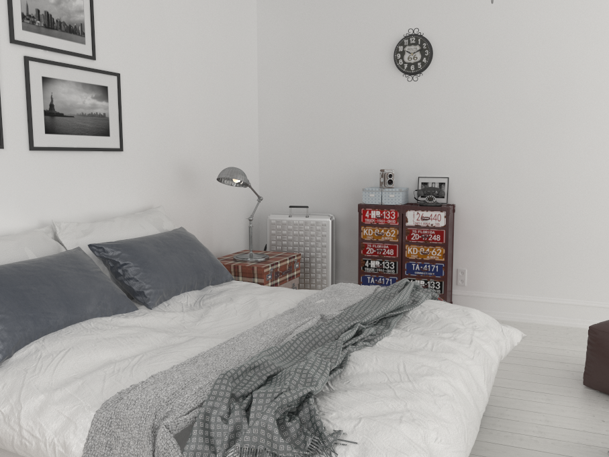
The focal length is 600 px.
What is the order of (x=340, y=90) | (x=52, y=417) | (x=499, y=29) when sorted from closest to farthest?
(x=52, y=417), (x=499, y=29), (x=340, y=90)

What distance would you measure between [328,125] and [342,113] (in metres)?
0.16

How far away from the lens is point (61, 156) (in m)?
3.40

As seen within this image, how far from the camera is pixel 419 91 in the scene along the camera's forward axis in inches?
193

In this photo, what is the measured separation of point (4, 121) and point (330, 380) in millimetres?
2134

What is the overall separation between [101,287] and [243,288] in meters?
0.87

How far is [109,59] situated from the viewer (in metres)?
3.71

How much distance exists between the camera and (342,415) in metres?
1.86

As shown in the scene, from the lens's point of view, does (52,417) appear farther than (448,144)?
No

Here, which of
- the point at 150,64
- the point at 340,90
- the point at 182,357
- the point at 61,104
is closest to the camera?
the point at 182,357

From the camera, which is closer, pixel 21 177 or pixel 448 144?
pixel 21 177

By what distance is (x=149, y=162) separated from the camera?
4107 mm

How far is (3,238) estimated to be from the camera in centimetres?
287

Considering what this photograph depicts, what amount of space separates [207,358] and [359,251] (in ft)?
9.25

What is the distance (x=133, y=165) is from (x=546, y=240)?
10.3ft

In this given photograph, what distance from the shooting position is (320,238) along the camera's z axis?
5118mm

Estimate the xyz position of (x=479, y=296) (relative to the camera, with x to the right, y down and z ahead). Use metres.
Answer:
(1.44, 0.56, 4.88)

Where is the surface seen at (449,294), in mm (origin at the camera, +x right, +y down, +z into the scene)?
(1188, 542, 4847)

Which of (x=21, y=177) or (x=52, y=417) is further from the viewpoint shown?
(x=21, y=177)

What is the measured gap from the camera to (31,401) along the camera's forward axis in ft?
6.84

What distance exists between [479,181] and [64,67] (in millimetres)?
3148

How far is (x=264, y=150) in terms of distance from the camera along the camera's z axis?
18.1 feet

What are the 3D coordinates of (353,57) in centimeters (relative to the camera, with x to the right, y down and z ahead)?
(42, -146, 509)
